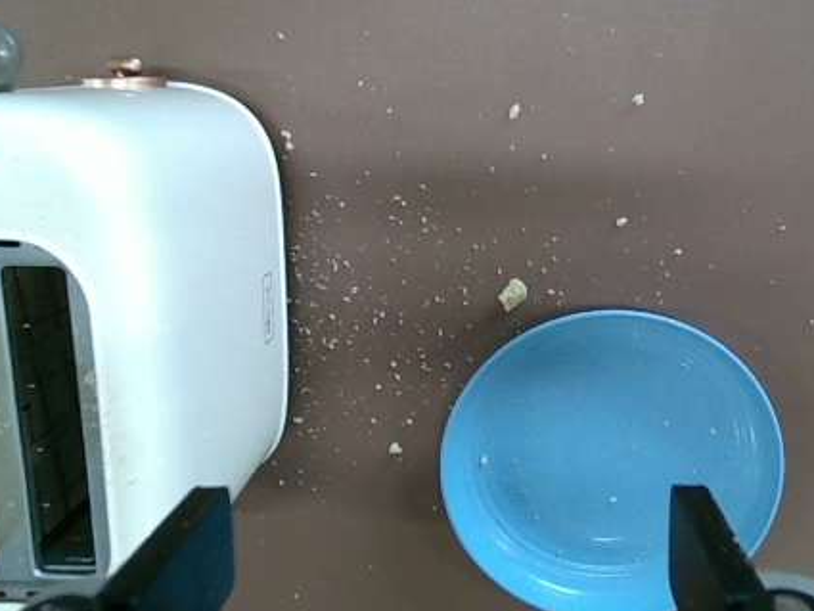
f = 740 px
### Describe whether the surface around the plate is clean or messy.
The surface is messy, with crumbs scattered across it.

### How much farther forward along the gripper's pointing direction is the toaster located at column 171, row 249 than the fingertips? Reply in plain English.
That'd be 12.9 centimeters.

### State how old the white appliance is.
Can't tell from the photo

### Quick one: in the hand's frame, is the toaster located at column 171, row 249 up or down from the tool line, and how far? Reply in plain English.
Around 4.0 centimeters up, I think.

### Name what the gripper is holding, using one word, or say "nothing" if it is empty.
Nothing

